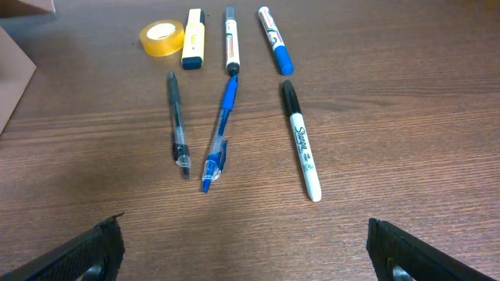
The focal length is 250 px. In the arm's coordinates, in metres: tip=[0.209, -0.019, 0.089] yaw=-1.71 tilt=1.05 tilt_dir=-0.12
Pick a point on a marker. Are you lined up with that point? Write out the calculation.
Marker: pixel (291, 101)
Spot straight below the gripper: (253, 273)
Error right in the picture ≈ 0.040 m
Error up in the picture ≈ 0.155 m
Picture right, in the arm's axes = (cos(yaw), sin(yaw)) = (cos(-1.71), sin(-1.71)) = (-0.139, -0.990)
Picture up, in the arm's axes = (-sin(yaw), cos(yaw)) = (0.990, -0.139)
Move = error right × picture right + error up × picture up = 0.040 × (-0.139, -0.990) + 0.155 × (0.990, -0.139) = (0.148, -0.061) m
New position = tip + move = (0.209, -0.019) + (0.148, -0.061) = (0.357, -0.080) m
Distance to move = √(0.148² + (-0.061)²) = 0.160 m
Lined up (within 0.02 m)? 0.160 ≥ 0.02, so no
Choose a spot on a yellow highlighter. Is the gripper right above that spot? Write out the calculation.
Yellow highlighter: pixel (191, 61)
Spot straight below the gripper: (253, 273)
Error right in the picture ≈ -0.071 m
Error up in the picture ≈ 0.223 m
Picture right, in the arm's axes = (cos(yaw), sin(yaw)) = (cos(-1.71), sin(-1.71)) = (-0.139, -0.990)
Picture up, in the arm's axes = (-sin(yaw), cos(yaw)) = (0.990, -0.139)
Move = error right × picture right + error up × picture up = -0.071 × (-0.139, -0.990) + 0.223 × (0.990, -0.139) = (0.231, 0.039) m
New position = tip + move = (0.209, -0.019) + (0.231, 0.039) = (0.440, 0.020) m
Distance to move = √(0.231² + 0.039²) = 0.234 m
Lined up (within 0.02 m)? 0.234 ≥ 0.02, so no
